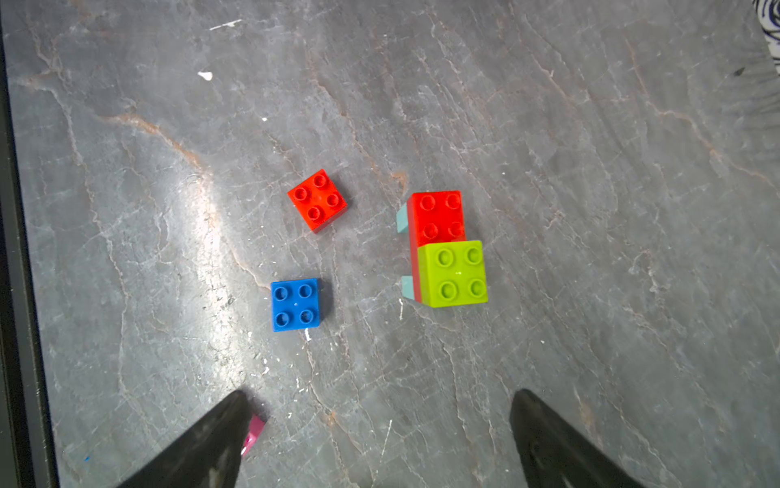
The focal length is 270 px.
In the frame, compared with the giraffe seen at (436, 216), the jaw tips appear lower.
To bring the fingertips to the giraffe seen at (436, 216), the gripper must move 32 millimetres right, 26 millimetres up and 95 millimetres forward.
